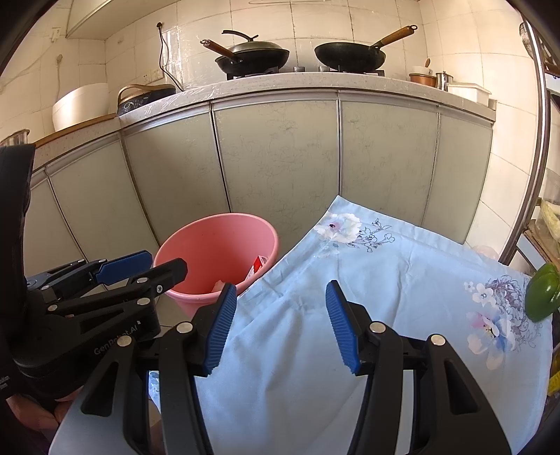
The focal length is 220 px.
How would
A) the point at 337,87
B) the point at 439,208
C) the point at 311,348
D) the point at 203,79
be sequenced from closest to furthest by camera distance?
the point at 311,348 < the point at 337,87 < the point at 439,208 < the point at 203,79

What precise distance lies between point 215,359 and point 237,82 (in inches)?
26.78

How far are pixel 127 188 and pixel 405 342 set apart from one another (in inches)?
35.72

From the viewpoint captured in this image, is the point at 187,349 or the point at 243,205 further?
the point at 243,205

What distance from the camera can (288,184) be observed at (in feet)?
2.42

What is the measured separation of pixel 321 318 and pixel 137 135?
2.705ft

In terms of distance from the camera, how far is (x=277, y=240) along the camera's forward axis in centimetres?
35.0

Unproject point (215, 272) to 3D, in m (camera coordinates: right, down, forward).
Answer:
(-0.148, 0.096, 0.481)

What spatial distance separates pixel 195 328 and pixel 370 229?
0.35 metres

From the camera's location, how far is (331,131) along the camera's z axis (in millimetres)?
626

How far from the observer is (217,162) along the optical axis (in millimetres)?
689

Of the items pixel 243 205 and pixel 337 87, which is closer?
pixel 337 87

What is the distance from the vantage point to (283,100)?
0.57 meters

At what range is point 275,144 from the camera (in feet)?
2.15

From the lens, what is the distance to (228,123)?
2.020ft

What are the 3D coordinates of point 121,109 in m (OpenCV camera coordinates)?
(-0.665, -0.513, 0.617)

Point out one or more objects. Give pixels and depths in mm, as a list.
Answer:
- blue floral cloth [388, 297]: 251 mm

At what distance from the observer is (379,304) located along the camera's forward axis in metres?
0.24
